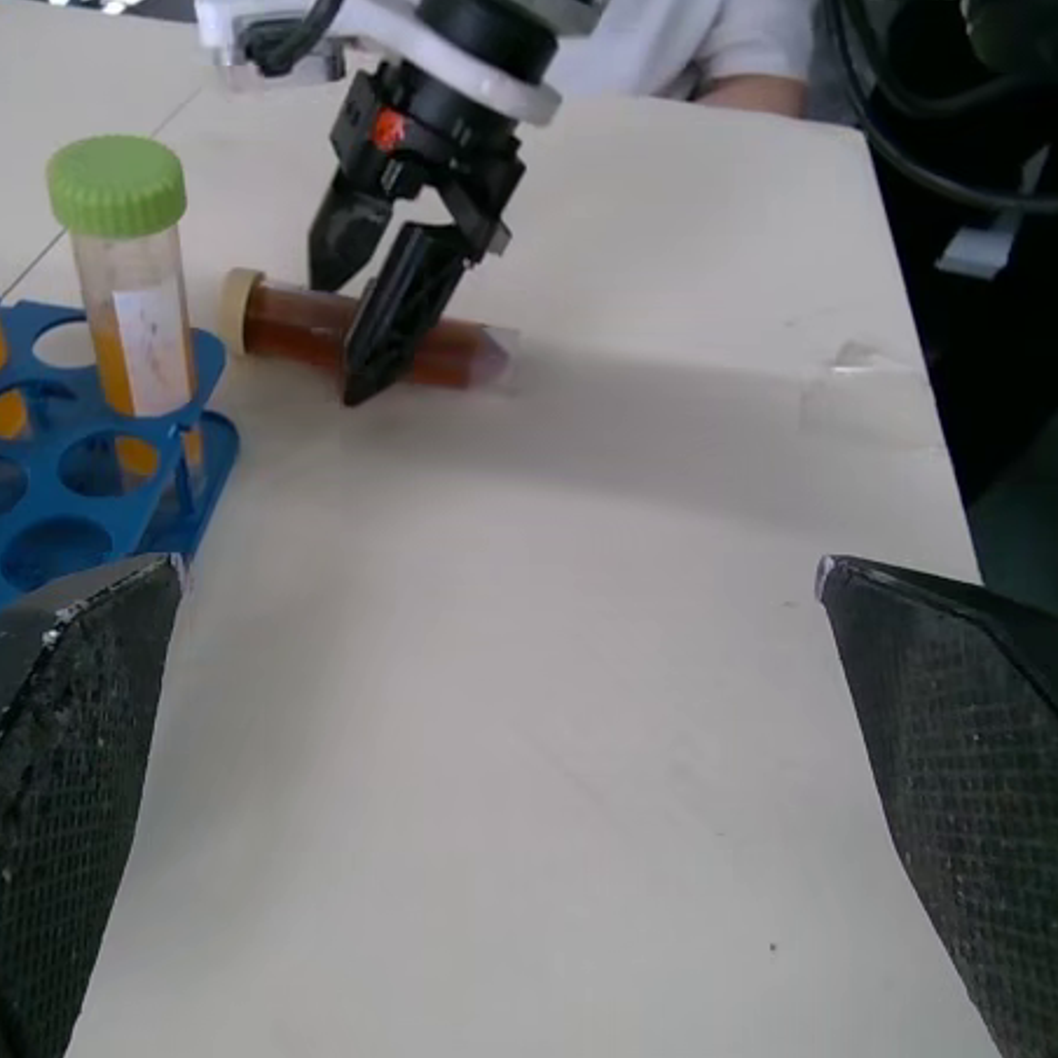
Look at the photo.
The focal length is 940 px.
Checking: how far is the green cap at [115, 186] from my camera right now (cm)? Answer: 23.5
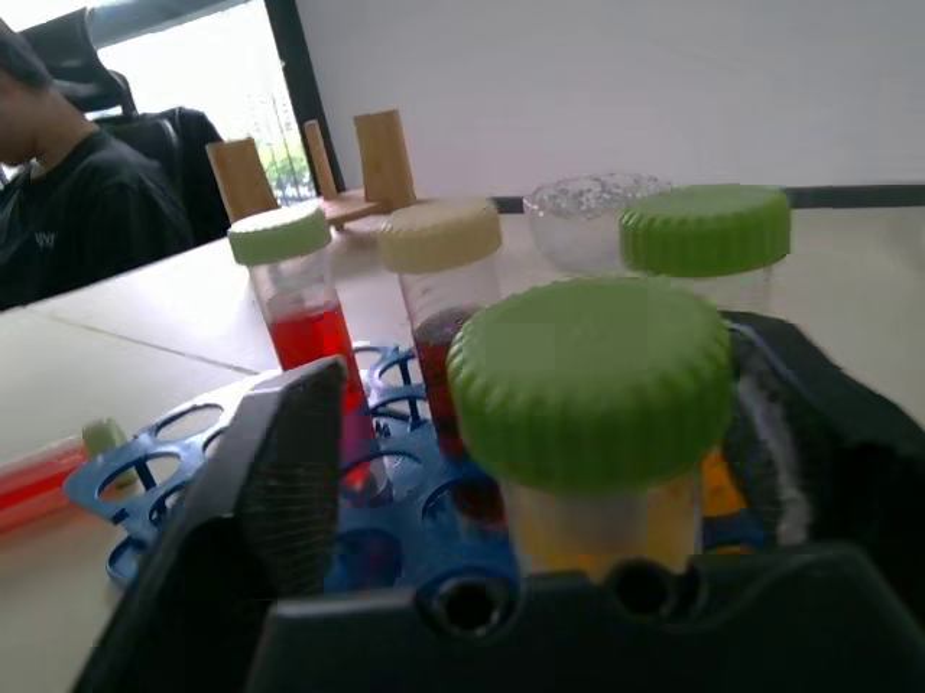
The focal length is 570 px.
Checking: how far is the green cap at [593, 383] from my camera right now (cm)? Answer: 6.3
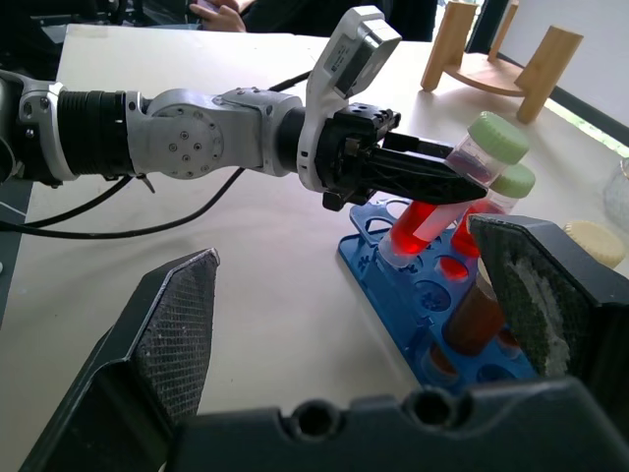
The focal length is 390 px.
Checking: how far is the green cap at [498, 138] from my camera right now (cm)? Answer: 21.0
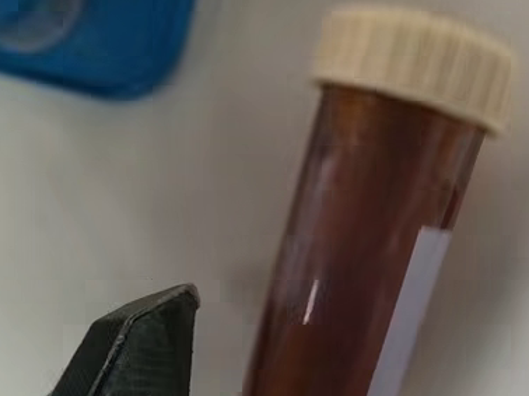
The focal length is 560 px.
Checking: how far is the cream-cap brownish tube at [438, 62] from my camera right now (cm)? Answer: 7.8
